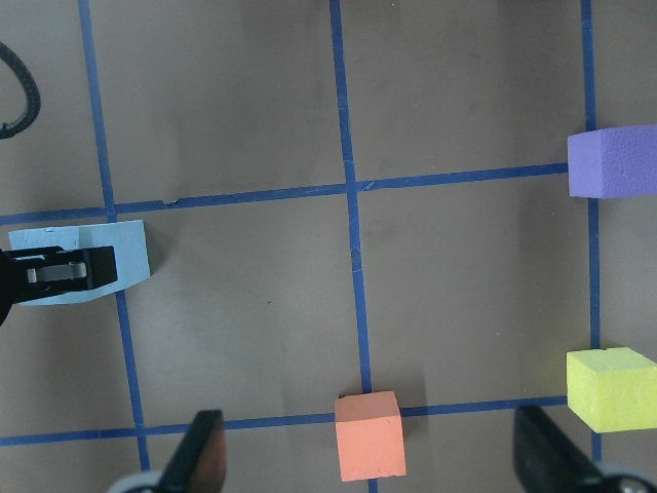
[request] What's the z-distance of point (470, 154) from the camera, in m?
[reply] Looks like 0.465 m.
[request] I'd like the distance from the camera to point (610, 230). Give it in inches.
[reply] Around 18.5 in.
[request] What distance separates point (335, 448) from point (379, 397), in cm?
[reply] approx 7.9 cm
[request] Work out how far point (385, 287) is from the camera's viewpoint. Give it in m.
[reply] Around 0.484 m.
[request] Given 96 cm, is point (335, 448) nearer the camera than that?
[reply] yes
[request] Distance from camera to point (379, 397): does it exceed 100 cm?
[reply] no
